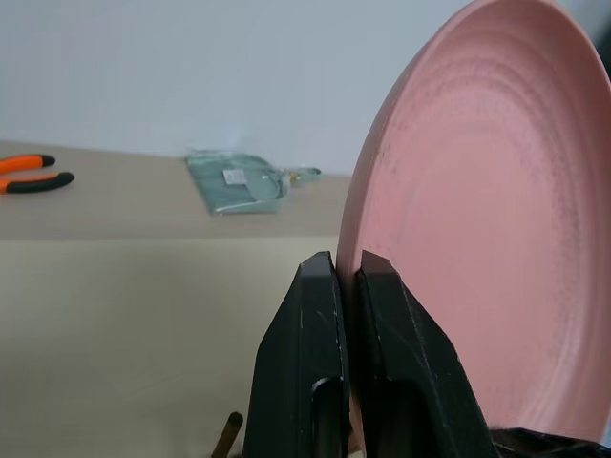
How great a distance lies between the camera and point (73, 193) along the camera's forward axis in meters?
0.410

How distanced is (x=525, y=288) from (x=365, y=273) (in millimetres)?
140

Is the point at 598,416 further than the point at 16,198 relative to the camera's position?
No

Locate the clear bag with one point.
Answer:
[235, 181]

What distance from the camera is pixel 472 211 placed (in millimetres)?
153

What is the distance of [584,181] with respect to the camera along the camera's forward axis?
192mm

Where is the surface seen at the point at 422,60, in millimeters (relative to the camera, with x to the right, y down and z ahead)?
(31, -45, 100)

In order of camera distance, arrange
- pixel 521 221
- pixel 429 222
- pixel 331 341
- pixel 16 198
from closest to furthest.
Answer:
1. pixel 331 341
2. pixel 429 222
3. pixel 521 221
4. pixel 16 198

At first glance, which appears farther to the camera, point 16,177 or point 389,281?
point 16,177

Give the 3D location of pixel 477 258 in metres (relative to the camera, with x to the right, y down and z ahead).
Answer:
(0.071, 0.011, 0.156)

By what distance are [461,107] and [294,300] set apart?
0.112 metres

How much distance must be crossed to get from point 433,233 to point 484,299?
47 millimetres

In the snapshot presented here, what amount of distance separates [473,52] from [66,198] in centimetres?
41.3

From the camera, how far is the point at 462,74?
0.453 ft

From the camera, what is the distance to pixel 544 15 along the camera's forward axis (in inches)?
5.53

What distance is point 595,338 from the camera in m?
0.195

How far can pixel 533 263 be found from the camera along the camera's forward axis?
18.4 centimetres

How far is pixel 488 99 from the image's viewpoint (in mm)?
152
